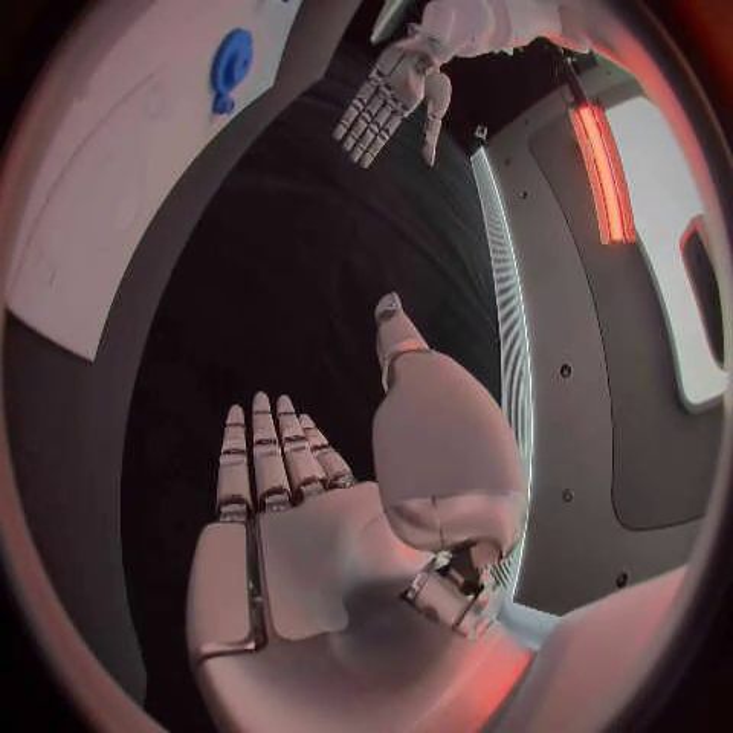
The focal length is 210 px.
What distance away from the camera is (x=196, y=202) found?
19.2 centimetres

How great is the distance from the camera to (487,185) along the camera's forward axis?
6.007 feet
